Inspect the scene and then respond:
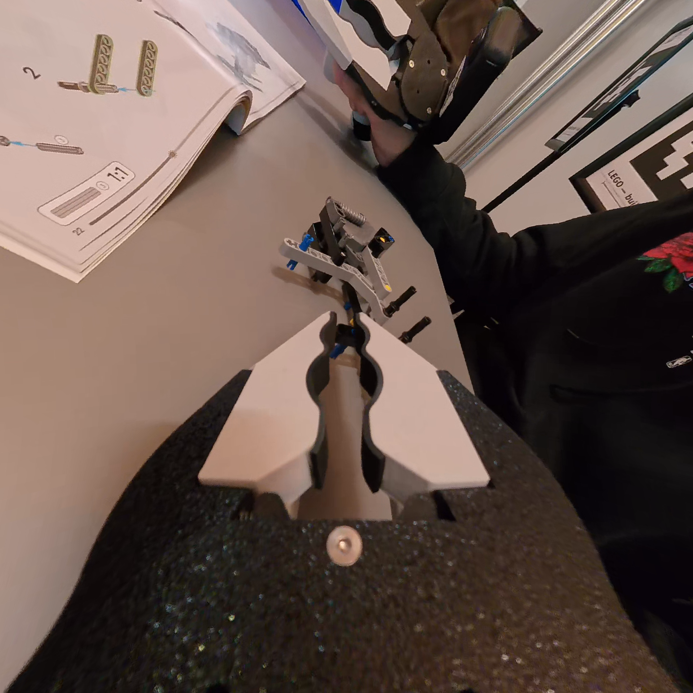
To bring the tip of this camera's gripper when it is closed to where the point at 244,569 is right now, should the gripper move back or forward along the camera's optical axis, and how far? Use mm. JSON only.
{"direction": "back", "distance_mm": 106}

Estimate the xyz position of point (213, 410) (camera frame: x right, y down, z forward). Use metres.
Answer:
(-0.037, 0.018, 0.081)

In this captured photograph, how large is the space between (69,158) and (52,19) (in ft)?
0.23

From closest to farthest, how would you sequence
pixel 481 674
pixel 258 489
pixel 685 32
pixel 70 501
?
pixel 481 674
pixel 258 489
pixel 70 501
pixel 685 32

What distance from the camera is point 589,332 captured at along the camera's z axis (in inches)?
12.31

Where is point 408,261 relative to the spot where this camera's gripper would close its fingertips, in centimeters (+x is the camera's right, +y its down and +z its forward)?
(6.9, -8.1, 17.5)

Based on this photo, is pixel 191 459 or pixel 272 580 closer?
pixel 272 580

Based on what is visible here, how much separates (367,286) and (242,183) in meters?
0.11

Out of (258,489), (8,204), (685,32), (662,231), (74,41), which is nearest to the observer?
(258,489)

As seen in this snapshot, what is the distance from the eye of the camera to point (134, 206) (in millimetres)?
142

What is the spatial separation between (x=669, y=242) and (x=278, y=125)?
0.41 metres

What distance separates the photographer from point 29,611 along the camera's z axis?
7.8cm

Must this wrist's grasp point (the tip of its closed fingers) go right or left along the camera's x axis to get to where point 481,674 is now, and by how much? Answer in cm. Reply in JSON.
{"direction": "right", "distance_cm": 1.8}

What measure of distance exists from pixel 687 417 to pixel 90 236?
418 millimetres

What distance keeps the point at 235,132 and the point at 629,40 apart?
4.16 meters

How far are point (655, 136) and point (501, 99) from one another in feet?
12.16

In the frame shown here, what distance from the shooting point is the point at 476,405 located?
0.08 meters

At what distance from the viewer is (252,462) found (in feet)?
0.22

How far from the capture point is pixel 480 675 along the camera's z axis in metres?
0.04

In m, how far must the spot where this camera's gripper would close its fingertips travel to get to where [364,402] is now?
0.07

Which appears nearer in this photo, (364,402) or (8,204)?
(8,204)

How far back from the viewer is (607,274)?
32.1 cm

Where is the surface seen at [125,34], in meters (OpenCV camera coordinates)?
(-0.113, -0.159, 0.148)

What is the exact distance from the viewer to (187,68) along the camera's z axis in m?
0.16

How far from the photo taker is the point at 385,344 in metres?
0.11

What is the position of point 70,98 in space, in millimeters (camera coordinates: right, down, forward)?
(-129, -116, 136)

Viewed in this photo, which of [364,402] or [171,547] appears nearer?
[171,547]
